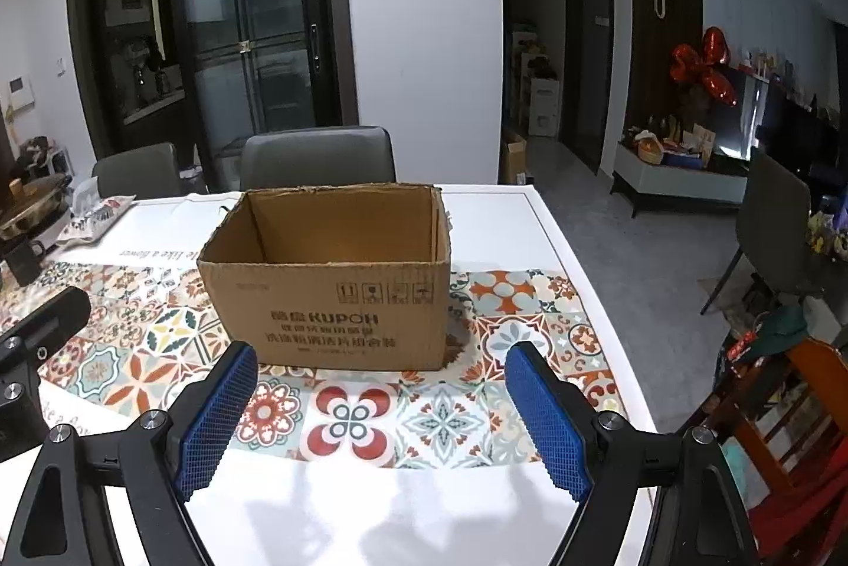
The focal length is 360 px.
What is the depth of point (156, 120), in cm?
210.1
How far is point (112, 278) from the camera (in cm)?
55.6
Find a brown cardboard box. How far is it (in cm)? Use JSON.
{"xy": [321, 277], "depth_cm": 30.5}
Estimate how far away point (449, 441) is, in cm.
30.6
